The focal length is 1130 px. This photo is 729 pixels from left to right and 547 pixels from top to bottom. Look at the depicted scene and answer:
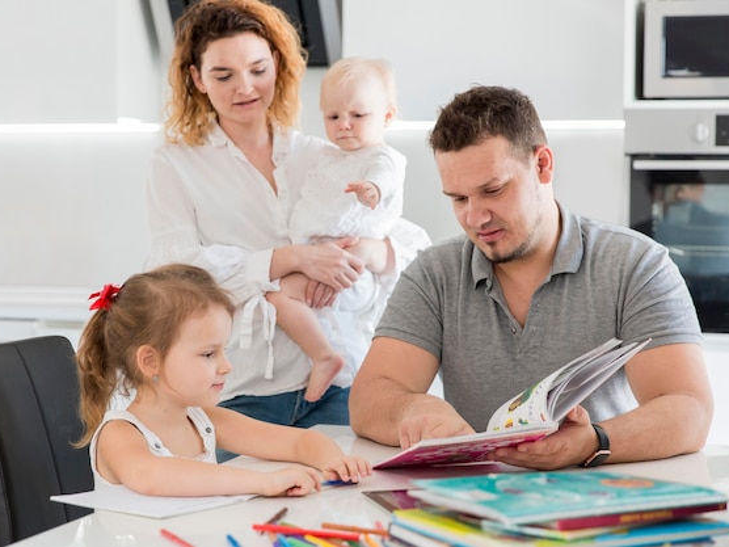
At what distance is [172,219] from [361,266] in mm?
409

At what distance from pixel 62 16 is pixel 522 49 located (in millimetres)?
1407

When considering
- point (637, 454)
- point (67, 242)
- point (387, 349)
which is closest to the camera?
point (637, 454)

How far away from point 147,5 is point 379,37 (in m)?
0.83

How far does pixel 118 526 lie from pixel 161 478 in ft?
0.46

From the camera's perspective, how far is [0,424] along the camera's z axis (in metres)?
1.78

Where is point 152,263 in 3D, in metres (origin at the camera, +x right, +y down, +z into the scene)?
(-0.44, -0.02, 2.36)

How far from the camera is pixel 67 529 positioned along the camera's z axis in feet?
4.23

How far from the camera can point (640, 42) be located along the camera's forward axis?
326 cm

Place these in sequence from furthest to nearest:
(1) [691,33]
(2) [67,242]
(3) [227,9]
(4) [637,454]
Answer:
(2) [67,242] → (1) [691,33] → (3) [227,9] → (4) [637,454]

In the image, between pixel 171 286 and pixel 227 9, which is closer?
pixel 171 286

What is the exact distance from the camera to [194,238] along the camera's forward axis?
2.34 m

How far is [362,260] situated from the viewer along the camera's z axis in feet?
8.08

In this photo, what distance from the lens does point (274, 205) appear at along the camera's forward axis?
240 centimetres

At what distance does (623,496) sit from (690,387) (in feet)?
2.59

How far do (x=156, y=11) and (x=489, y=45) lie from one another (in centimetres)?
108

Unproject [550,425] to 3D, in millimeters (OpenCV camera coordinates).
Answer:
(223, 183, 1362)

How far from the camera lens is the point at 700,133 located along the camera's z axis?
3.09 meters

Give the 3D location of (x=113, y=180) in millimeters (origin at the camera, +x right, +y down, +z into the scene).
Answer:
(-831, -308, 3727)

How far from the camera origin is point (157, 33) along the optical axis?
3.60 metres

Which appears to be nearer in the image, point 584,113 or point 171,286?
point 171,286

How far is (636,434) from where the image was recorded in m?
1.65

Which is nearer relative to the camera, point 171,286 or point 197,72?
point 171,286
